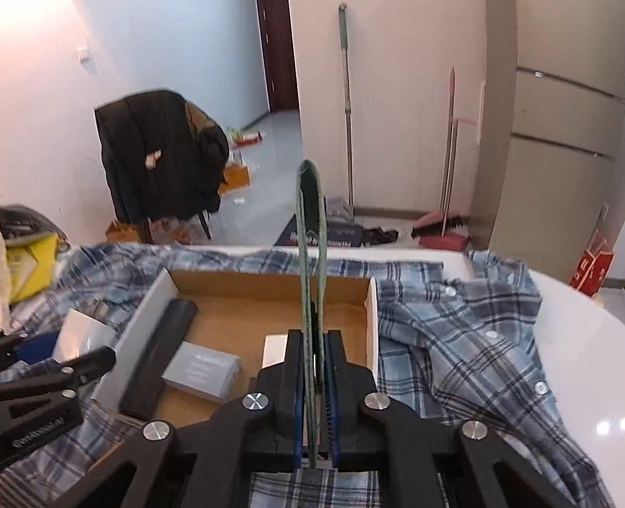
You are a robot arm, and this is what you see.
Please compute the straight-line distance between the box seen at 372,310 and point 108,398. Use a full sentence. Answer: As the crow flies, the box seen at 372,310 to point 108,398 is 10.5 in.
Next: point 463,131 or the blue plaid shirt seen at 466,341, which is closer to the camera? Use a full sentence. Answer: Comparing point 463,131 with the blue plaid shirt seen at 466,341, the nearer to the camera is the blue plaid shirt seen at 466,341.
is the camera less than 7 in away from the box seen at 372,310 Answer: No.
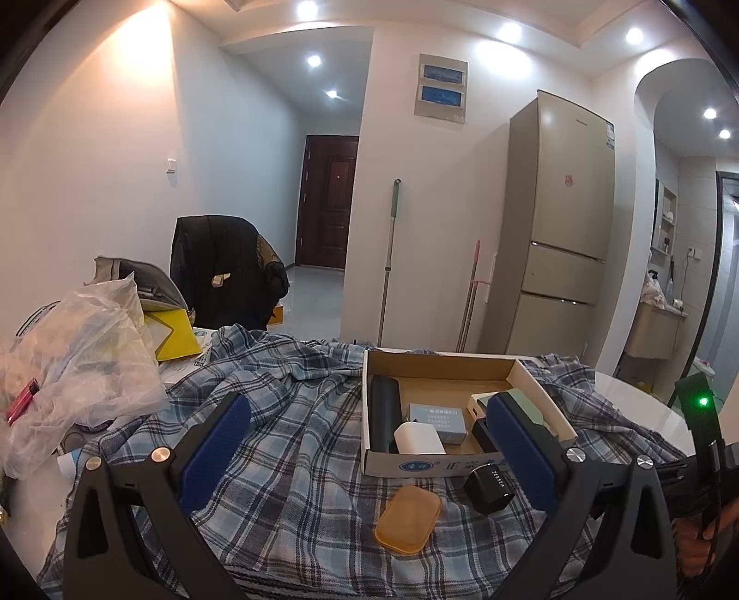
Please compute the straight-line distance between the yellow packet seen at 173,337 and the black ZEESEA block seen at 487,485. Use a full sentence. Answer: As the crow flies, the yellow packet seen at 173,337 to the black ZEESEA block seen at 487,485 is 17.6 in.
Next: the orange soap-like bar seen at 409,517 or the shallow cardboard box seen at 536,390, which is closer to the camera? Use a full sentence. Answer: Comparing the orange soap-like bar seen at 409,517 with the shallow cardboard box seen at 536,390, the nearer to the camera is the orange soap-like bar.
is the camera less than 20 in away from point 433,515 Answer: Yes.
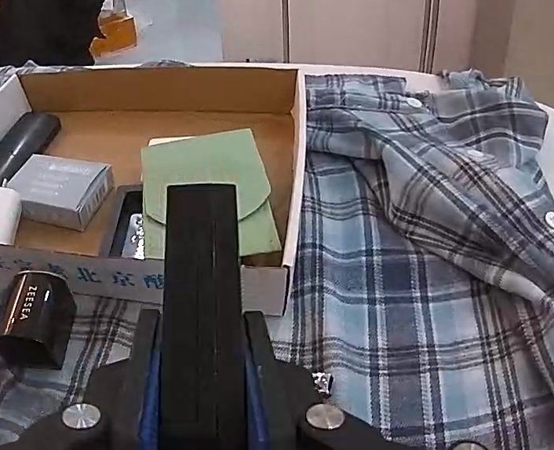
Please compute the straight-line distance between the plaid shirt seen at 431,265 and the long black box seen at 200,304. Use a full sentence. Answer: As the crow flies, the plaid shirt seen at 431,265 to the long black box seen at 200,304 is 7.4 in.
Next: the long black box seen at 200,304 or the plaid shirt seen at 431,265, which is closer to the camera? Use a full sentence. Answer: Comparing the long black box seen at 200,304 with the plaid shirt seen at 431,265, the nearer to the camera is the long black box.
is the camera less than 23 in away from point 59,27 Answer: No.
